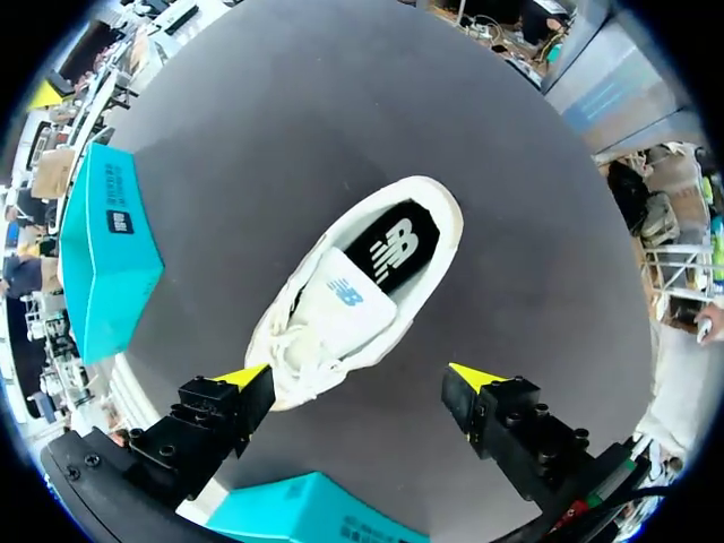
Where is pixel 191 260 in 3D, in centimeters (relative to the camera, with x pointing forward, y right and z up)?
(28.9, -24.8, 2.4)

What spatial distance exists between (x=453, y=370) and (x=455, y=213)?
0.102 metres

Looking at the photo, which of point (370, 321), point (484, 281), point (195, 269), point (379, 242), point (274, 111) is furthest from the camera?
point (195, 269)

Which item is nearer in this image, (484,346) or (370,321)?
(370,321)

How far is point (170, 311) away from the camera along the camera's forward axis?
30.2 centimetres

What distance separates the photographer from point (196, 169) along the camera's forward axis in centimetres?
28.3

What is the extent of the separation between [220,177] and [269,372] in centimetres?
30.1

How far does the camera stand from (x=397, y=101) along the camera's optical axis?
0.240m

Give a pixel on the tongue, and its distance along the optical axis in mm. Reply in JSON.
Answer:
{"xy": [345, 299], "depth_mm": 164}

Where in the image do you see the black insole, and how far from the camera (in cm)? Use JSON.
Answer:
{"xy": [397, 250], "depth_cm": 20.7}

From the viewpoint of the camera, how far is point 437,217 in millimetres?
148

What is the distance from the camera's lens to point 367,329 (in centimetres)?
16.2

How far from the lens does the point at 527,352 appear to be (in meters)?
0.236

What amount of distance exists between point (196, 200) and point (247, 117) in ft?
0.481

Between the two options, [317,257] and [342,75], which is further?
[342,75]

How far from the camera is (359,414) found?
26.7cm

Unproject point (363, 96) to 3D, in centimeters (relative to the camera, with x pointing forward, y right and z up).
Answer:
(24.5, 0.5, 23.3)

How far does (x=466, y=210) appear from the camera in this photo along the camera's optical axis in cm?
23.9

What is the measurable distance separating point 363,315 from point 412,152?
196 mm
